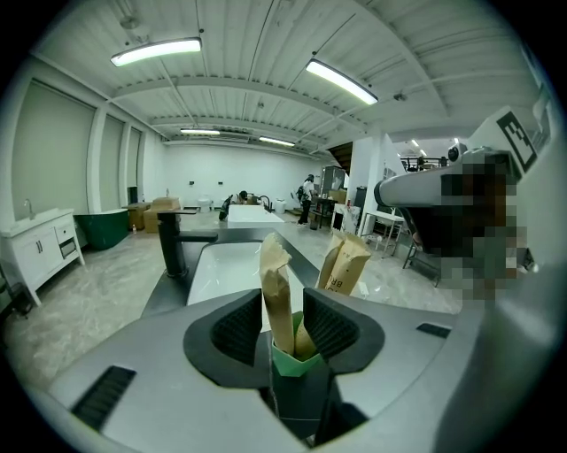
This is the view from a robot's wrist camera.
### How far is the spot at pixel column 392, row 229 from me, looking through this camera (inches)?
92.1 in

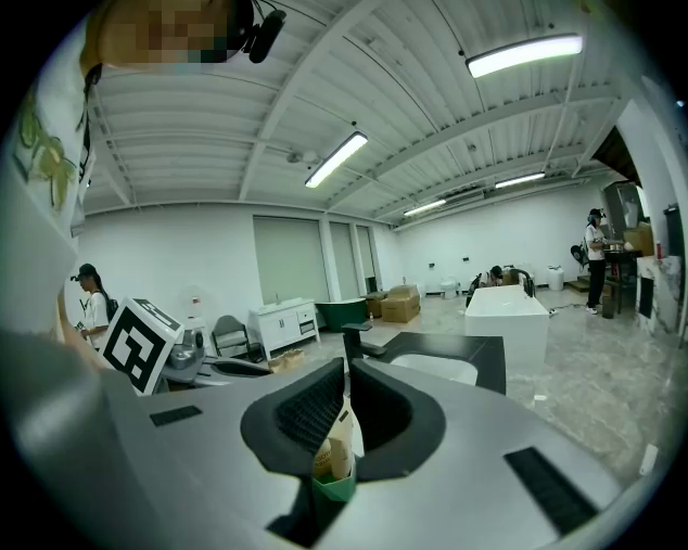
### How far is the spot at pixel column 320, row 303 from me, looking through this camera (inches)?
145.2 in

